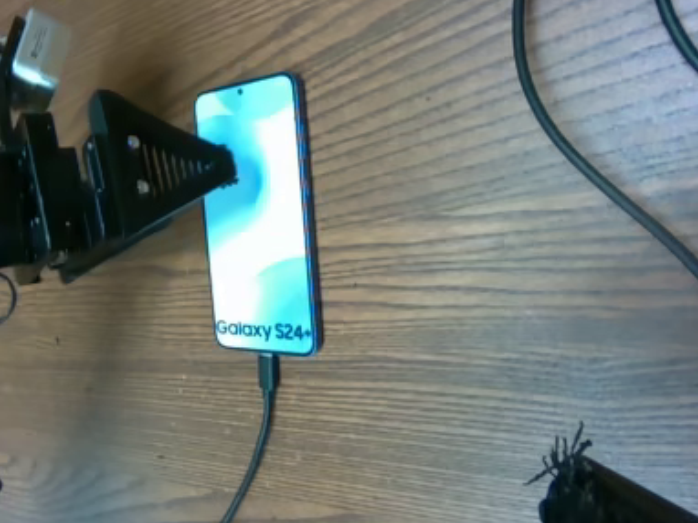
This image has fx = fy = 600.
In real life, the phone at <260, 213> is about 158 mm long.
